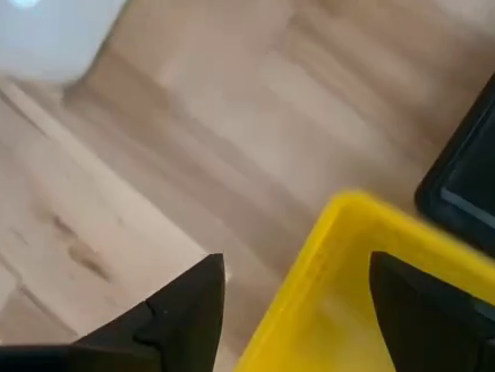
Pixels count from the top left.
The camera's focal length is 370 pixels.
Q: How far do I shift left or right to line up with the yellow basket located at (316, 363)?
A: 1.1 cm right
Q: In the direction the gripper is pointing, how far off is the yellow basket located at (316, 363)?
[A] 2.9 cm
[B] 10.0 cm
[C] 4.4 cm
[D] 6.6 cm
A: C
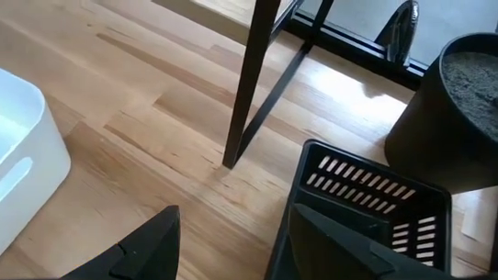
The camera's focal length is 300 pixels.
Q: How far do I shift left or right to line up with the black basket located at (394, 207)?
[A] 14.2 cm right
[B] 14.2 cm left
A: A
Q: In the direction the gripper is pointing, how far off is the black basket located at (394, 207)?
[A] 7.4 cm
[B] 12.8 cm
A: B
